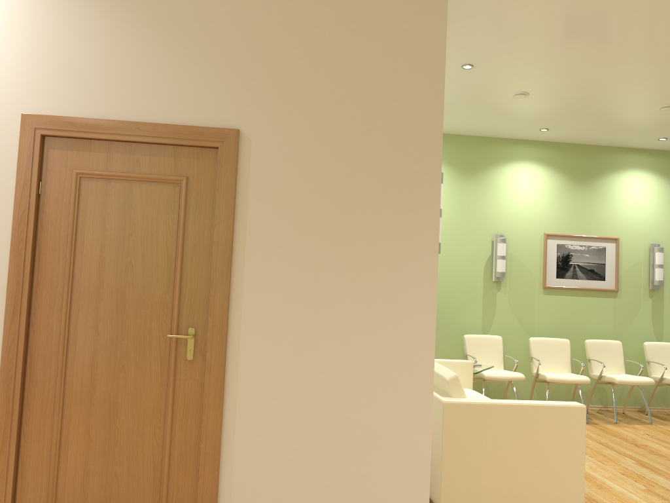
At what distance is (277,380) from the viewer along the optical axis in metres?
2.83

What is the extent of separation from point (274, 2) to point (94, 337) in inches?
73.9

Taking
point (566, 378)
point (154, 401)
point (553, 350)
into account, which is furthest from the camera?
point (553, 350)

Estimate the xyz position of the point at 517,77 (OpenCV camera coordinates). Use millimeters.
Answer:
(1667, -1583, 5288)

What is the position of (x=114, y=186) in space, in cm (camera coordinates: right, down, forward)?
(-107, -31, 282)

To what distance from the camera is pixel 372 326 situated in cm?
290

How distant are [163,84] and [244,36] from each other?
47cm

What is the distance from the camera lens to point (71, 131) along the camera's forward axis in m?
2.79

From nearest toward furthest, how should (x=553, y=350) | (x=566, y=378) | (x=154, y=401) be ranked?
(x=154, y=401)
(x=566, y=378)
(x=553, y=350)

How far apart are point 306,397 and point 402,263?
32.1 inches

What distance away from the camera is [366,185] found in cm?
294

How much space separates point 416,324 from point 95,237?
1.63 meters

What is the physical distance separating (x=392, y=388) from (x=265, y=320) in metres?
0.72

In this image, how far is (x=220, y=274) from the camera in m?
2.82

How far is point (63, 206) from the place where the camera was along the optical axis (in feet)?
9.14

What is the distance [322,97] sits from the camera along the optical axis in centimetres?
294

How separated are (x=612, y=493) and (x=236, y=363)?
3.02 metres

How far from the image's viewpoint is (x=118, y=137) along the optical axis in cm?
281

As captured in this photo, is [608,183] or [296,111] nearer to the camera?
[296,111]

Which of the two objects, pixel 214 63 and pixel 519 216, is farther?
pixel 519 216

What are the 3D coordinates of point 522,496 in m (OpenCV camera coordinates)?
(1.09, 1.41, 3.36)

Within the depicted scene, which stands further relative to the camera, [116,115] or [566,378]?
[566,378]

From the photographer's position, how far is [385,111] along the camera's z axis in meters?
2.97
